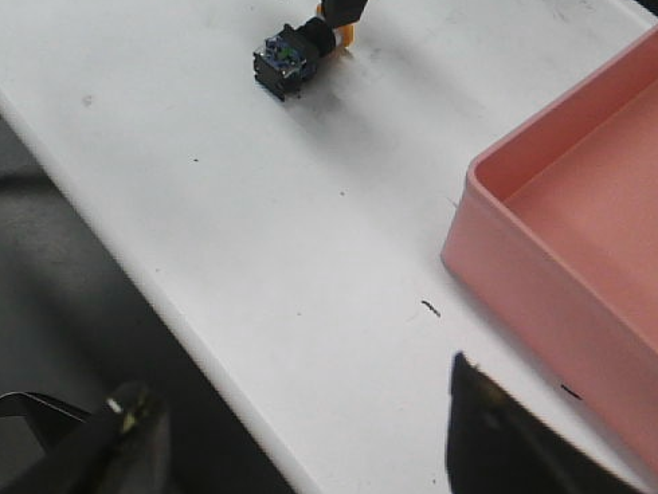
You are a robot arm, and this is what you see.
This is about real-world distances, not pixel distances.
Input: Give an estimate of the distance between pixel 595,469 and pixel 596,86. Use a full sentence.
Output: The distance separating pixel 595,469 and pixel 596,86 is roughly 15.1 inches.
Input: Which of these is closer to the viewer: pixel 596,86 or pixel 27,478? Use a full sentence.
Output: Measured from the camera, the closer of pixel 596,86 and pixel 27,478 is pixel 27,478.
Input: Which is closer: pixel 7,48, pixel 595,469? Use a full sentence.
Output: From the camera's viewpoint, the closer of pixel 7,48 and pixel 595,469 is pixel 595,469.
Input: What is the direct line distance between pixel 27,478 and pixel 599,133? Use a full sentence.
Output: The distance from pixel 27,478 to pixel 599,133 is 19.8 inches.
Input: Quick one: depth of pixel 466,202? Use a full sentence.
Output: Pixel 466,202 lies at roughly 14.8 inches from the camera.
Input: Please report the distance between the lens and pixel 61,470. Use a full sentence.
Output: Pixel 61,470 lies at roughly 3.2 inches from the camera.
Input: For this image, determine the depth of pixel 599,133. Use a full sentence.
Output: The range from the camera to pixel 599,133 is 20.0 inches.
